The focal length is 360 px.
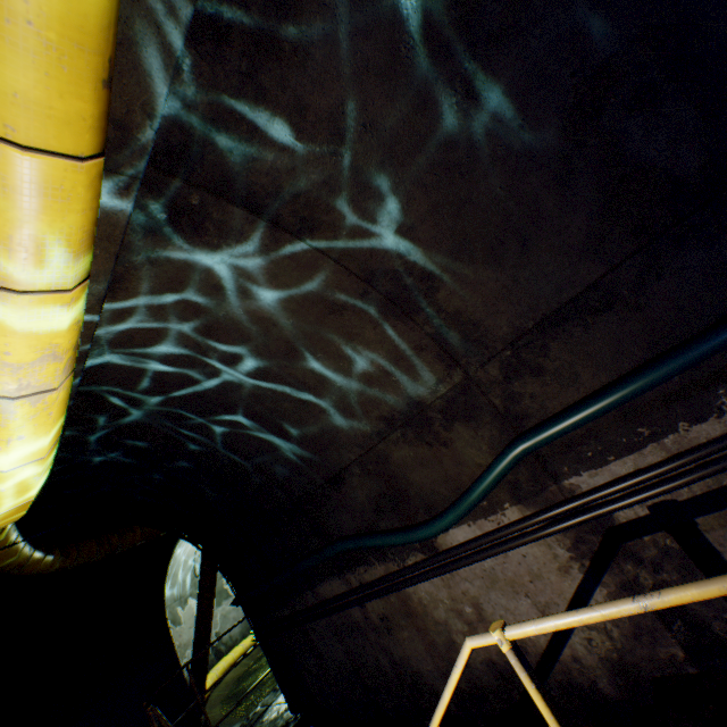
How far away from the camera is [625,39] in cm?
179

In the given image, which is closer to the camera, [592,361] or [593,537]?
[592,361]

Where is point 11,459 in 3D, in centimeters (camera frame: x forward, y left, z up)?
(165, 160, -44)

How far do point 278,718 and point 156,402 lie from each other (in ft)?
16.3

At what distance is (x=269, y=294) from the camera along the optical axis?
268cm

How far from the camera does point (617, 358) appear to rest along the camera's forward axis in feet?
7.28

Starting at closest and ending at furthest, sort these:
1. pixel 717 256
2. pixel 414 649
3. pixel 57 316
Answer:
pixel 57 316
pixel 717 256
pixel 414 649

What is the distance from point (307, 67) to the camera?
5.63 ft

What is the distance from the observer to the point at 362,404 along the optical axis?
3234 mm

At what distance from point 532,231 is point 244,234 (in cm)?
178

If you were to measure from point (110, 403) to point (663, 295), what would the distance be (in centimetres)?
422

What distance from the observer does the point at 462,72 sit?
181cm

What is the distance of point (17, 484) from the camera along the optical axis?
71.6 inches

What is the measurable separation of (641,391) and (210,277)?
2781 millimetres

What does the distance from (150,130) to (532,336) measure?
7.85 ft

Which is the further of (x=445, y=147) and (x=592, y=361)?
(x=592, y=361)

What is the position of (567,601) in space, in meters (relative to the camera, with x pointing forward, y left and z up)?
(2.62, -1.47, -1.72)

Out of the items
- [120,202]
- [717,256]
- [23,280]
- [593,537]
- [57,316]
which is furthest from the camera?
[593,537]

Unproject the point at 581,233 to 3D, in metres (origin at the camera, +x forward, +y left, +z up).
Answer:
(2.12, -1.27, 0.76)

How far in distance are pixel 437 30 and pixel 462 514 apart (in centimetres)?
301

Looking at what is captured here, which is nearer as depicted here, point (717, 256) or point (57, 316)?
point (57, 316)

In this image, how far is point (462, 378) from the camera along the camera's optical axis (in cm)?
276

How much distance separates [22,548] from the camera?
13.7 feet
